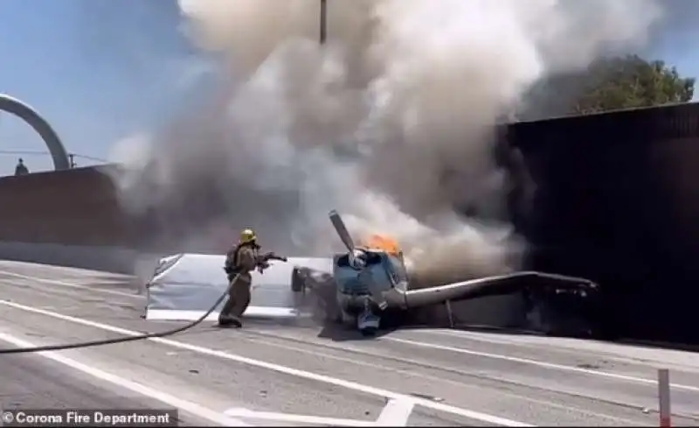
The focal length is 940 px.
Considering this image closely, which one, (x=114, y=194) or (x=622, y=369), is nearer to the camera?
(x=622, y=369)

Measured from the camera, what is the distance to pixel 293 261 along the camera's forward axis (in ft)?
57.1

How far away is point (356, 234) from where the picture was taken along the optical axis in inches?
712

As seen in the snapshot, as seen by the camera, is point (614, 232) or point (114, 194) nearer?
point (614, 232)

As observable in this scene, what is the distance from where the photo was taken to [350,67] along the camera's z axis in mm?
22578

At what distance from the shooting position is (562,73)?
2356cm

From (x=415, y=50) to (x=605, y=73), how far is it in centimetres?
1197

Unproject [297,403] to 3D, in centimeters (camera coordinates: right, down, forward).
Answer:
(-49, 178, 883)

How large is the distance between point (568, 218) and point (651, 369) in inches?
197

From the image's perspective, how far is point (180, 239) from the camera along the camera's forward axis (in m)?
27.0

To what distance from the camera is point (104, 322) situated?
53.4ft

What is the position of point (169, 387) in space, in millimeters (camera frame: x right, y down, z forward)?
(-1839, 1772, 9609)

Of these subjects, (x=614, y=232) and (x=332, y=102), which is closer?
(x=614, y=232)

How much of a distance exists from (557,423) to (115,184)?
85.8 feet

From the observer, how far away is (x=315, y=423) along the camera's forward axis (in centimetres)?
783

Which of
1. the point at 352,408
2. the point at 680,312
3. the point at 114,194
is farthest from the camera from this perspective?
the point at 114,194

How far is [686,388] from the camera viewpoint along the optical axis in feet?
35.0

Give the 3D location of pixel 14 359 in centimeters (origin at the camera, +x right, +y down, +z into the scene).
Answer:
(-416, 180, 1164)

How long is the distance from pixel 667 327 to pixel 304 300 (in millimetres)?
6201

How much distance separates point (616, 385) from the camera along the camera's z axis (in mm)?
10594

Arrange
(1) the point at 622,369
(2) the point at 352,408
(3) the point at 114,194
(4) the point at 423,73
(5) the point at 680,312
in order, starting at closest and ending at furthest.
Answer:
(2) the point at 352,408
(1) the point at 622,369
(5) the point at 680,312
(4) the point at 423,73
(3) the point at 114,194

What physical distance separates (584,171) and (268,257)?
18.8ft

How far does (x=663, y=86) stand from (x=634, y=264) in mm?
26934
